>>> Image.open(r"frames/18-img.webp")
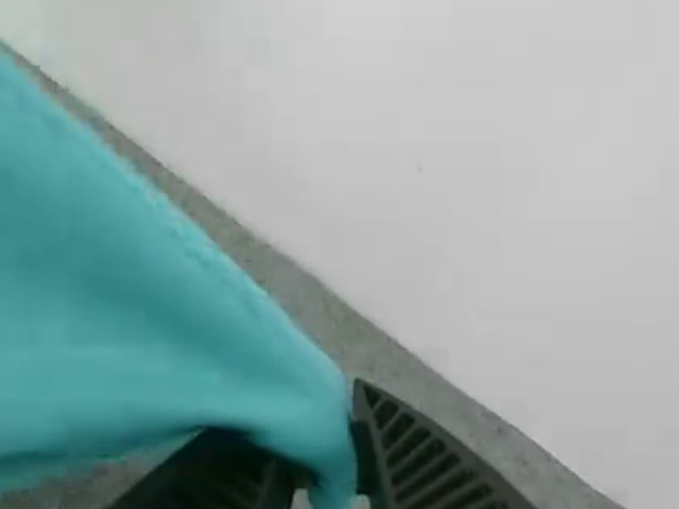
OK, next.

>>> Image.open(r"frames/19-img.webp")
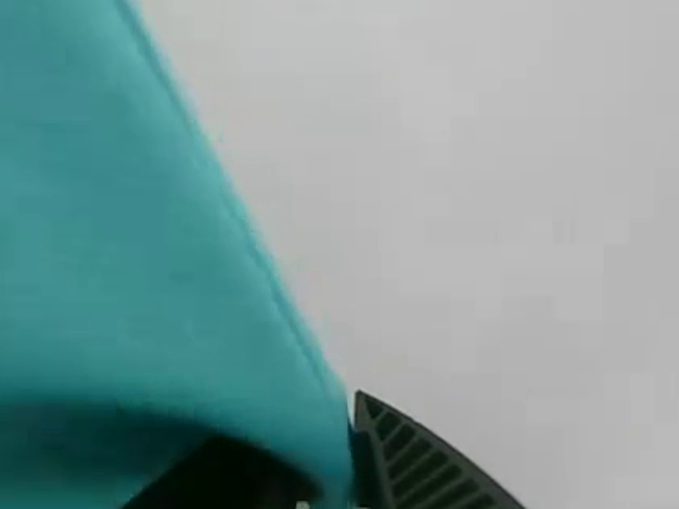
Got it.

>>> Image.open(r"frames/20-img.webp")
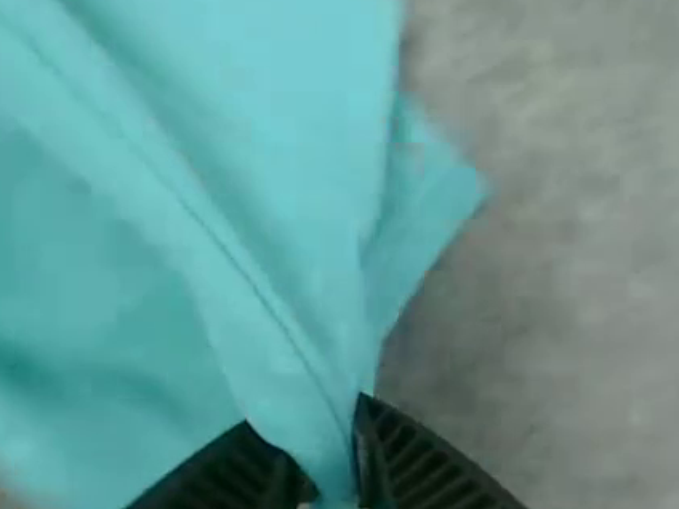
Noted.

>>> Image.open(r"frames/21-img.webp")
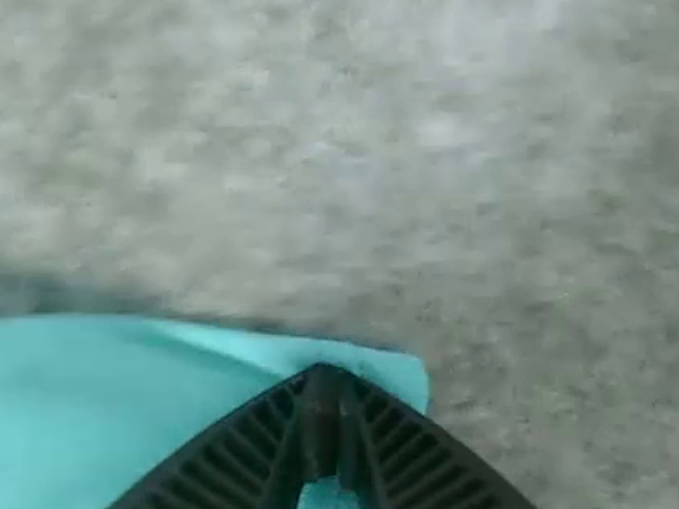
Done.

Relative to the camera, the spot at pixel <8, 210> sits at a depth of 121 mm.
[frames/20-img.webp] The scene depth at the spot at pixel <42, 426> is 171 mm.
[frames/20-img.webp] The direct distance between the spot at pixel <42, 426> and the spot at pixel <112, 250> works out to 43 mm.
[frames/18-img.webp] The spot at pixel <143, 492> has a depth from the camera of 98 mm.
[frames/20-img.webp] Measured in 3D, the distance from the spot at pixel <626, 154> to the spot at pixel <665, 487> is 134 mm.
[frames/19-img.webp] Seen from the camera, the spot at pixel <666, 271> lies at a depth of 455 mm.
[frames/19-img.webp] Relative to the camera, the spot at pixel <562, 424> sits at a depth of 482 mm.
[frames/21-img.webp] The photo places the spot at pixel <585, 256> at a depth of 125 mm.
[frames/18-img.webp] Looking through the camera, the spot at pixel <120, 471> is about 376 mm away.
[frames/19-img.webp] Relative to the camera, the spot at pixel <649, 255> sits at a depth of 458 mm.
